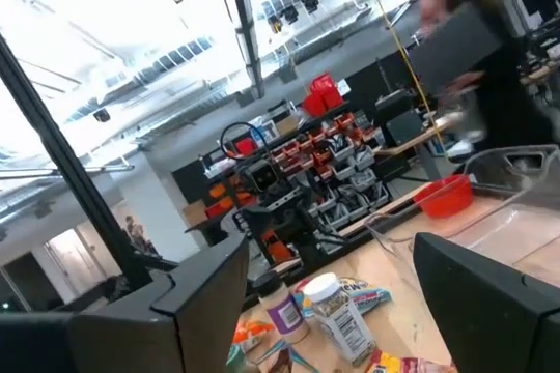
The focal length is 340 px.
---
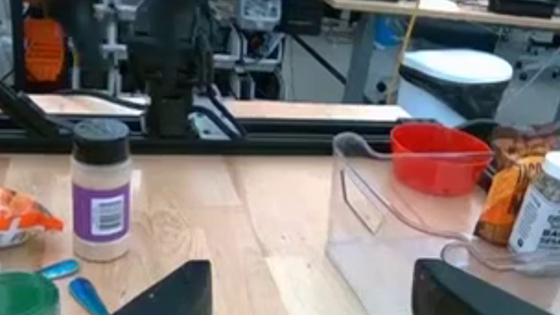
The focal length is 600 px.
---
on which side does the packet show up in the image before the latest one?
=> right
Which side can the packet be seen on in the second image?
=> right
